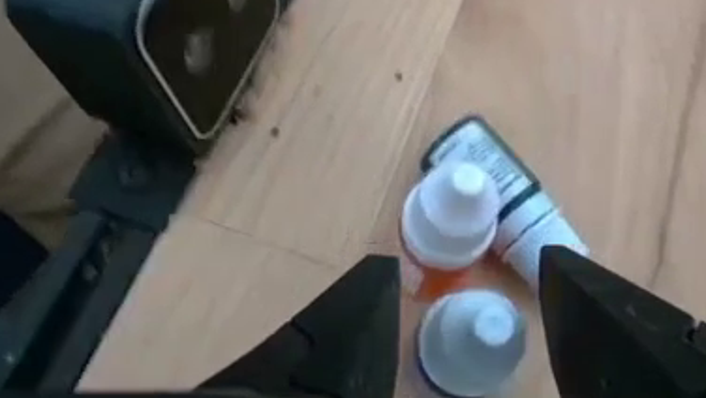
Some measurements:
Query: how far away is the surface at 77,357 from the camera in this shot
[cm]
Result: about 13.5 cm
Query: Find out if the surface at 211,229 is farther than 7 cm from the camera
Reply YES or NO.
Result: YES
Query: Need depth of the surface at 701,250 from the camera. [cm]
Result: about 14.1 cm
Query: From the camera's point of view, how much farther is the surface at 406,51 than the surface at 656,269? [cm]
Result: about 2.1 cm
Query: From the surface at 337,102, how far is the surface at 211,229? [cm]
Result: about 4.4 cm
